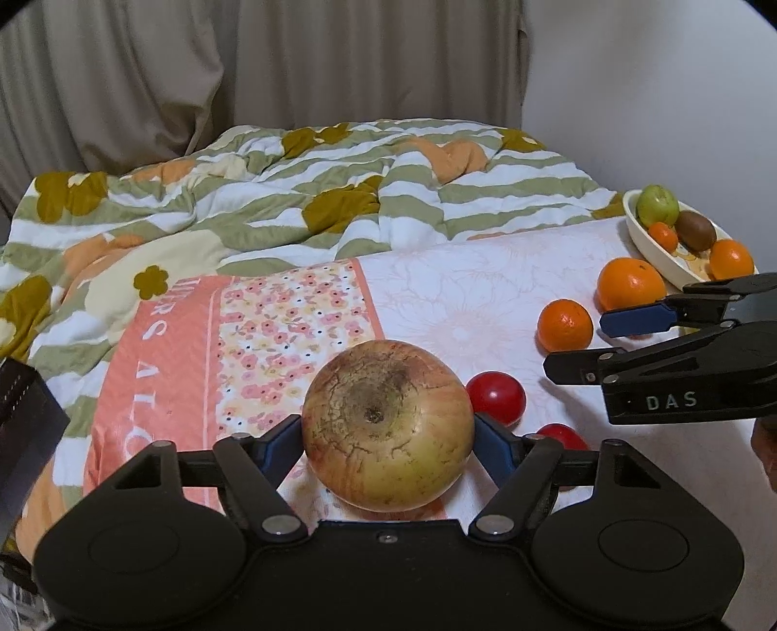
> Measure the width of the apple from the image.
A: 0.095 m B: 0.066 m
B
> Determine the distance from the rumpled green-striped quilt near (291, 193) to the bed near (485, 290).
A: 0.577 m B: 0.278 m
A
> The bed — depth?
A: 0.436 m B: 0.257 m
B
